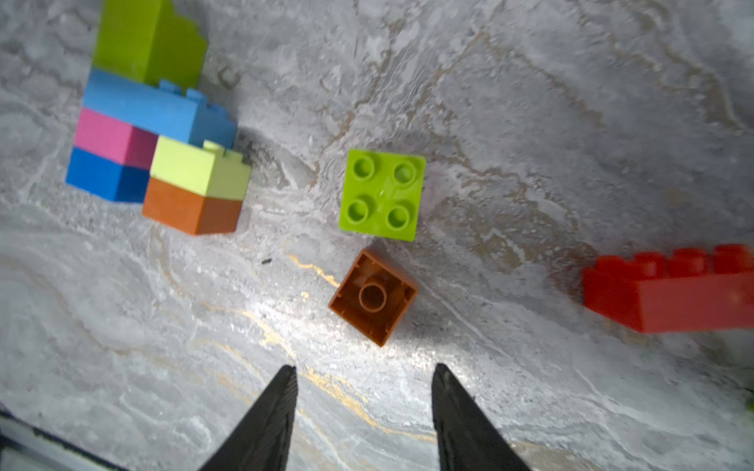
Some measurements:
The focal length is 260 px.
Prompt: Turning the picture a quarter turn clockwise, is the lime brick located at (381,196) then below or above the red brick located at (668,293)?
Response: above

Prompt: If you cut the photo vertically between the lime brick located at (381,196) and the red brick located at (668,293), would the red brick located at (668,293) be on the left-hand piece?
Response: no

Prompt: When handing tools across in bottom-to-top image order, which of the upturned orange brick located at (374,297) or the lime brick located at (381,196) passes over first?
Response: the upturned orange brick

